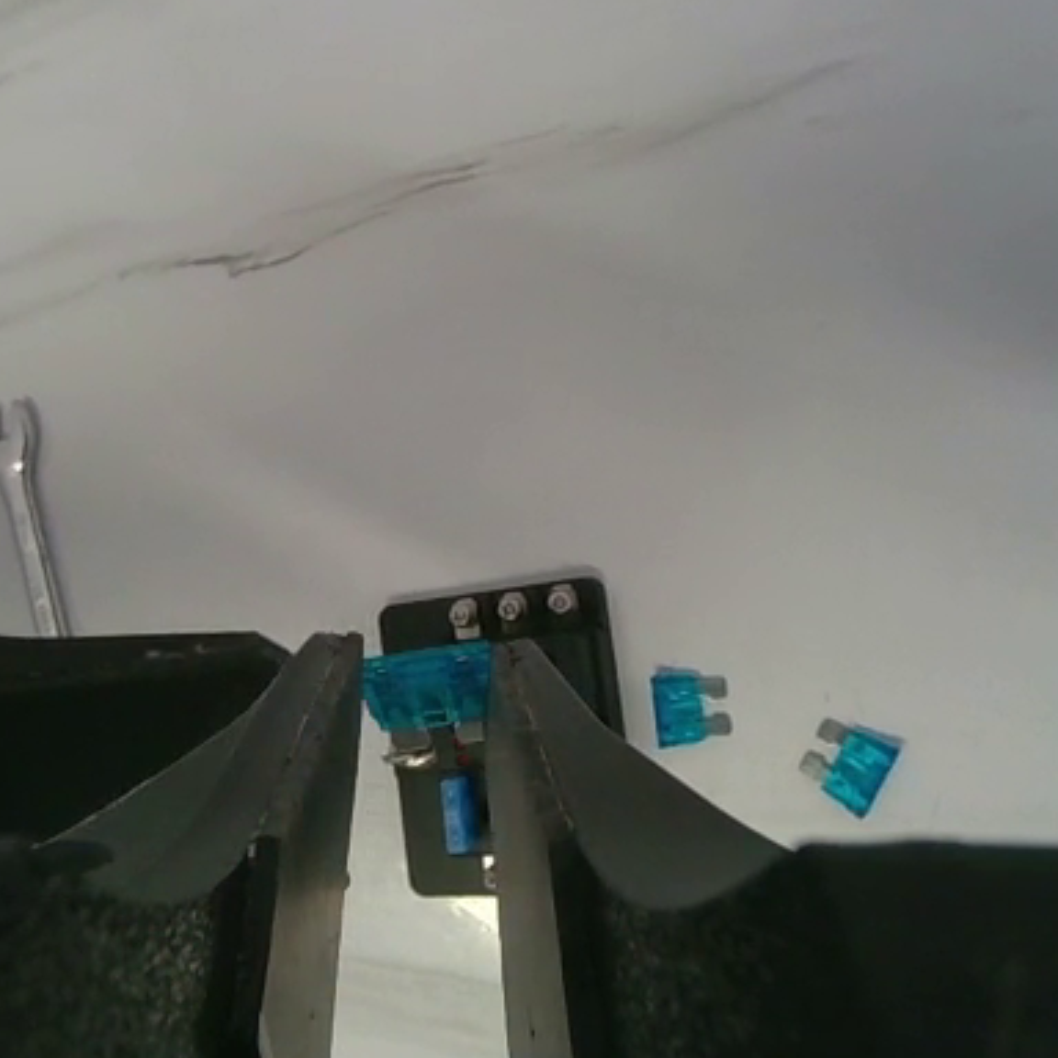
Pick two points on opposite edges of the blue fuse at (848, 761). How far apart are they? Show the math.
True size ≈ 1.9 cm
Edge pixels: (829, 798), (867, 727)
Size in pixels = sqrt((867 - 829)^2 + (798 - 727)^2) = 81 px
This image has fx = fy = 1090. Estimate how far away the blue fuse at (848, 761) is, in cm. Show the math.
Depth = focal length * true size / size in pixels = 1090 * 1.9 / 81 = 25.6 cm
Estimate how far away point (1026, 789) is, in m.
0.242
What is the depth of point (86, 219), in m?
0.379
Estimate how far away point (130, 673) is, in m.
0.172
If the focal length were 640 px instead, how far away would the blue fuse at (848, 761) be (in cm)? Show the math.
Depth = focal length * true size / size in pixels = 640 * 1.9 / 81 = 15.0 cm
